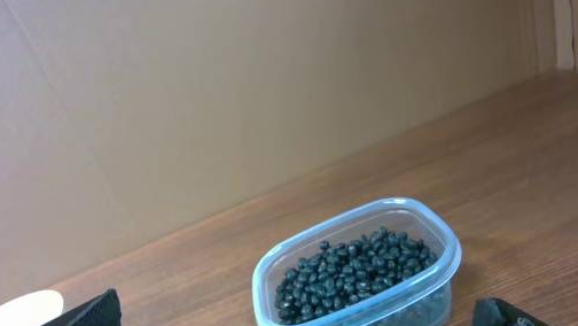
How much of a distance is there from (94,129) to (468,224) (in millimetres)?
532

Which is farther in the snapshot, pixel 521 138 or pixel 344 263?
pixel 521 138

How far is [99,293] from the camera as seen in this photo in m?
0.550

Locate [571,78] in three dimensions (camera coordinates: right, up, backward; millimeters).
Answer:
(450, 134, -577)

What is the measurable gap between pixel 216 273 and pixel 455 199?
30.8cm

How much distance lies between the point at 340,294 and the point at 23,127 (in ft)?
1.758

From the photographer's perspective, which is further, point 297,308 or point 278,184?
point 278,184

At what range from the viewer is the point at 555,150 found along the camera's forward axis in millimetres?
427

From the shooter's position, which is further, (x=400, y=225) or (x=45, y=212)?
(x=45, y=212)

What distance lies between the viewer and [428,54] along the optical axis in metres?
0.601

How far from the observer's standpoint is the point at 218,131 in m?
0.598

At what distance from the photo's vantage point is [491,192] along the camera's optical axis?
16.01 inches

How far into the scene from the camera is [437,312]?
26.6cm

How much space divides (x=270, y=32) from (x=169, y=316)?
0.410 m

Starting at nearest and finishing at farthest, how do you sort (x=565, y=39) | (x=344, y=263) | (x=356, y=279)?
(x=356, y=279)
(x=344, y=263)
(x=565, y=39)

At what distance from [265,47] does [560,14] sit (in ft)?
1.589

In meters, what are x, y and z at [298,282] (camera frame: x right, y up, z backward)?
(0.008, -0.101, -0.308)

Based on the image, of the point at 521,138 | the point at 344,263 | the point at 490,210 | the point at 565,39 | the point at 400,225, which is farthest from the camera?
the point at 565,39

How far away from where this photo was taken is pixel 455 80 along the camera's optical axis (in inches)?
24.47

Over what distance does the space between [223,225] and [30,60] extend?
358 millimetres

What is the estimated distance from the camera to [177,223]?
2.101ft

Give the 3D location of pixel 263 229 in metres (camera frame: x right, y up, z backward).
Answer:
(-0.037, -0.095, -0.534)

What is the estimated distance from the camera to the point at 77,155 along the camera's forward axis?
0.583 m
